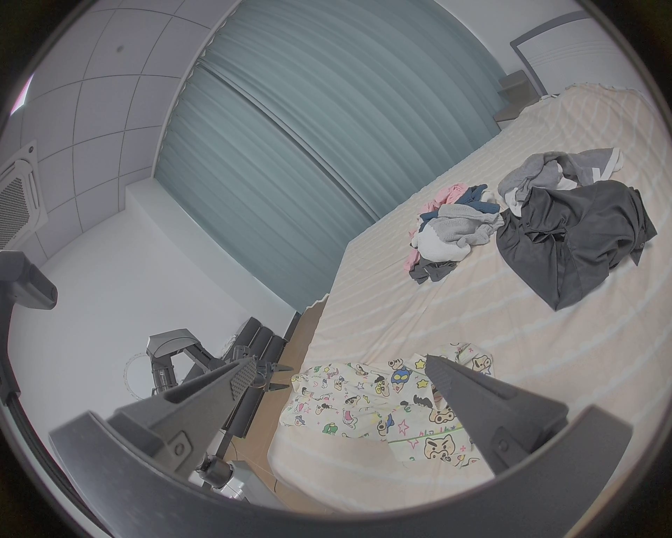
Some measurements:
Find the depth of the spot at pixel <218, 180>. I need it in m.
1.59
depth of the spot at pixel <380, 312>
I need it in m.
0.59
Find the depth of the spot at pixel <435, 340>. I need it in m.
0.36
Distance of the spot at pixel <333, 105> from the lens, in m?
1.09
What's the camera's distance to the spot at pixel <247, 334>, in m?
1.87
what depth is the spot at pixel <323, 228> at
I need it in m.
1.74
